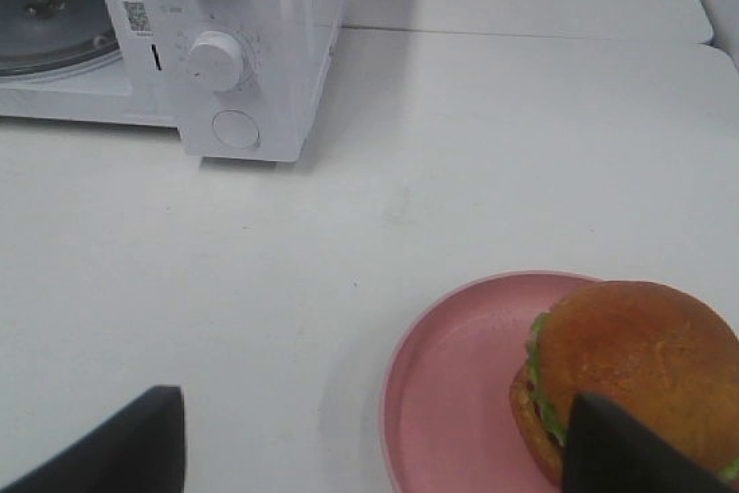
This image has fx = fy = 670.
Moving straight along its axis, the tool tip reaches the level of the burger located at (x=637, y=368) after 16 centimetres.
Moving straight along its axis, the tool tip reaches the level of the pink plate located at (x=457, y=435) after 21 centimetres.
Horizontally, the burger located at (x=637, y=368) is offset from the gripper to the right.
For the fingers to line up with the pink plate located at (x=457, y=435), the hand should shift 5 centimetres right.
